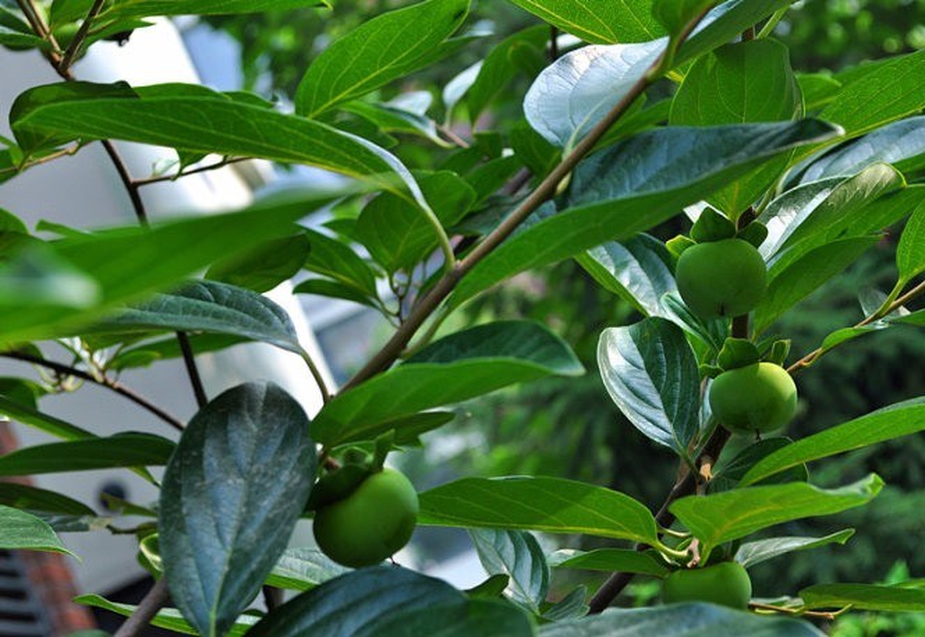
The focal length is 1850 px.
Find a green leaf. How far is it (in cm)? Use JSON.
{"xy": [197, 127], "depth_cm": 66.9}
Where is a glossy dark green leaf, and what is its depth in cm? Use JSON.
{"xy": [640, 190], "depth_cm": 68.5}
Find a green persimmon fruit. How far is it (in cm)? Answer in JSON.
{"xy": [368, 520], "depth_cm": 68.2}
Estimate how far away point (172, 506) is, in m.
0.670
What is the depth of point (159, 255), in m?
0.479
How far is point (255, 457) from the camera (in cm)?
68.4
